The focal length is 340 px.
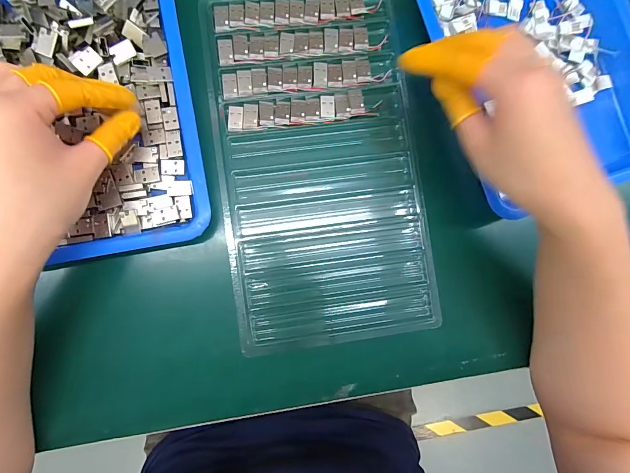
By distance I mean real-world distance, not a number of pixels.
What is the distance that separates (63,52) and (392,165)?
265mm

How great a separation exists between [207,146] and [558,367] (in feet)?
1.08

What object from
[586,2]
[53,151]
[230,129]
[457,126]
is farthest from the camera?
[586,2]

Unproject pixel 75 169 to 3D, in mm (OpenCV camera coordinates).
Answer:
(-145, -40, 194)

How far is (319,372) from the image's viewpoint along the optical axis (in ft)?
0.91

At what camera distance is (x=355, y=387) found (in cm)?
27.8

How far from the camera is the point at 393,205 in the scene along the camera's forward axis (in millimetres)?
287

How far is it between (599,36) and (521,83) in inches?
7.74

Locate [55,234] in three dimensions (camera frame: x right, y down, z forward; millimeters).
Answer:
(-154, -1, 189)

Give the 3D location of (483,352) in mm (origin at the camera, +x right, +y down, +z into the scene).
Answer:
(141, 99, 294)

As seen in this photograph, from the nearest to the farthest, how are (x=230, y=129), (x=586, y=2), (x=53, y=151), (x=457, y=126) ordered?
(x=53, y=151) < (x=457, y=126) < (x=230, y=129) < (x=586, y=2)

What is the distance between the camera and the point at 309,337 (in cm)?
27.7

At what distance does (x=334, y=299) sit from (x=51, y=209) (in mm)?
208

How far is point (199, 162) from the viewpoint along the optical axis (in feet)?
0.81

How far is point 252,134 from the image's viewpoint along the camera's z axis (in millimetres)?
272

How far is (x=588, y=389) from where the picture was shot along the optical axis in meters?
0.26

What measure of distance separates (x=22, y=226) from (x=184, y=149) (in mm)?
116

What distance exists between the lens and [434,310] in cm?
28.4

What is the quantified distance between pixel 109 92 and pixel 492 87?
24.2 cm

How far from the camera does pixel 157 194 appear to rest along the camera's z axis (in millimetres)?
260

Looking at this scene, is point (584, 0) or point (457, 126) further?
point (584, 0)

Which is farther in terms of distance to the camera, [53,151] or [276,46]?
[276,46]
